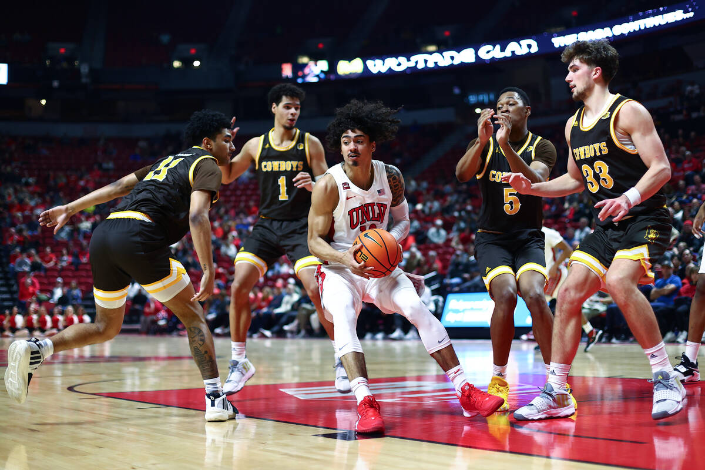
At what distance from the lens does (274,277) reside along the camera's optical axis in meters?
19.0

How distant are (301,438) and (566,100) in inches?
970

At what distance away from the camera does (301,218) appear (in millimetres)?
6188

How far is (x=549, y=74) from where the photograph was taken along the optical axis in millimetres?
27812

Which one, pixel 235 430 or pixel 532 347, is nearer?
pixel 235 430

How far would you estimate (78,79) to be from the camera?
2862cm

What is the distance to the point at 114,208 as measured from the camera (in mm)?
4668

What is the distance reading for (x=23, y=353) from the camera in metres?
4.18

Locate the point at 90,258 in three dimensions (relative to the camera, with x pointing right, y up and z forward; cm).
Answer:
(-171, -15, 454)

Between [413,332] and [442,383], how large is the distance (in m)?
8.72

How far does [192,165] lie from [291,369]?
392 cm

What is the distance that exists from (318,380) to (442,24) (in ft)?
87.4

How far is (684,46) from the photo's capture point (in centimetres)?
2358

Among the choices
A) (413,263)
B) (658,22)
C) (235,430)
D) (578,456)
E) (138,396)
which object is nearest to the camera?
(578,456)

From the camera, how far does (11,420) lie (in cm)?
434

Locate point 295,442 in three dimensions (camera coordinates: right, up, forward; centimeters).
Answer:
(-29, -106, 355)

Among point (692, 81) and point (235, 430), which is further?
point (692, 81)

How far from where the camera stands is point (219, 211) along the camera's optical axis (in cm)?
2523

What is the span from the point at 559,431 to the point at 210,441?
185 cm

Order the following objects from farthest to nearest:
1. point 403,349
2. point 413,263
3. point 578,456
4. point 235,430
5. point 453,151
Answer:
point 453,151 → point 413,263 → point 403,349 → point 235,430 → point 578,456

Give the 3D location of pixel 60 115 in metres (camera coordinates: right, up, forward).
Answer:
(-13.14, 5.39, 31.28)

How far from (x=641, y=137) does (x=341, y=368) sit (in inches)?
113
